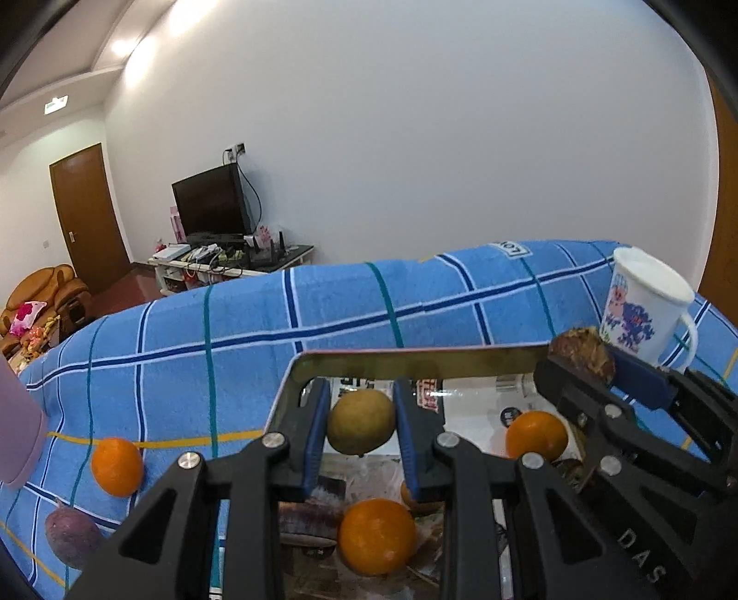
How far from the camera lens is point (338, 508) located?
0.11 m

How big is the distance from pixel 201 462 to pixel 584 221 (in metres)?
1.25

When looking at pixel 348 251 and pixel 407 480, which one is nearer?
pixel 407 480

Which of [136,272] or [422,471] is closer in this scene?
[422,471]

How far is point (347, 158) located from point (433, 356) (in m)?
1.23

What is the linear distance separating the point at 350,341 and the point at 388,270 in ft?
0.25

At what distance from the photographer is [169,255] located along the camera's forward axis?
1.68m

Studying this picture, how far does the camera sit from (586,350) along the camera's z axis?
0.09 meters

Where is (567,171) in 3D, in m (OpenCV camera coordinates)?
(0.775, -0.544, 0.746)

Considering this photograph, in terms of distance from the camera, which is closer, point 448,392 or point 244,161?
point 448,392

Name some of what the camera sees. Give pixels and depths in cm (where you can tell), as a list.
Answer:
- yellow-green round fruit (361, 421): 9.7 cm
- metal tray (415, 363): 18.2 cm
- purple fruit (74, 538)

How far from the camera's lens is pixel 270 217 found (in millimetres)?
1527

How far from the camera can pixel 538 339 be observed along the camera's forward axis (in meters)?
0.23

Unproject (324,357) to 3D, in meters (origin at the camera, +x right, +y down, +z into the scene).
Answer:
(-0.024, 0.027, 0.183)

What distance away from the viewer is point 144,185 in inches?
79.73

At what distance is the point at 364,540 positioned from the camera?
95 mm

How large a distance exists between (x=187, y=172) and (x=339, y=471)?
2.31 metres

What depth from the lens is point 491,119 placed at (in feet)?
2.58
